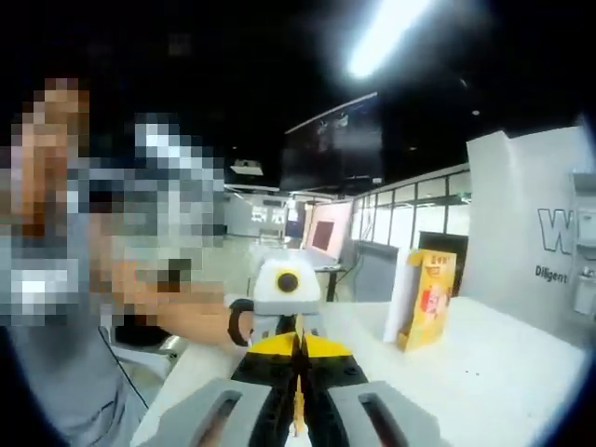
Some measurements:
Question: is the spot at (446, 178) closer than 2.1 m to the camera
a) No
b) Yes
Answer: a

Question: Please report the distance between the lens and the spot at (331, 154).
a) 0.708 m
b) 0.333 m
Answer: a

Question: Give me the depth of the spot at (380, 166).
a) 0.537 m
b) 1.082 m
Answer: a

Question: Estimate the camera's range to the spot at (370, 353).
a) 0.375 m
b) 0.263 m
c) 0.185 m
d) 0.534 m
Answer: a

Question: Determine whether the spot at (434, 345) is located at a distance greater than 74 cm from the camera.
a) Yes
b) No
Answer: b

